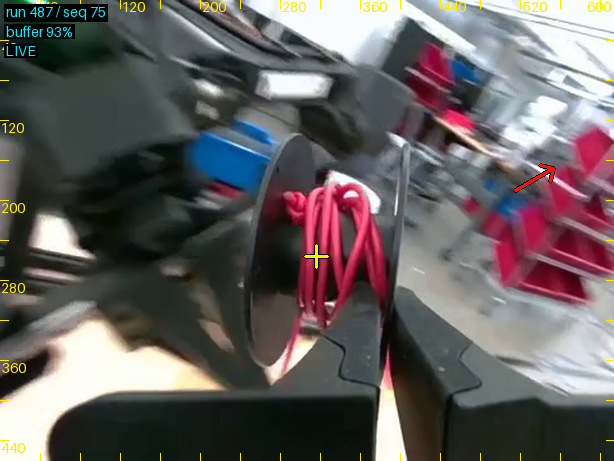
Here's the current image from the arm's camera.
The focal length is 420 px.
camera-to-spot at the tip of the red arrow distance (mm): 3008
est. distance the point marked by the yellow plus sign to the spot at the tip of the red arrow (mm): 3488
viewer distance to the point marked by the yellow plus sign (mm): 120
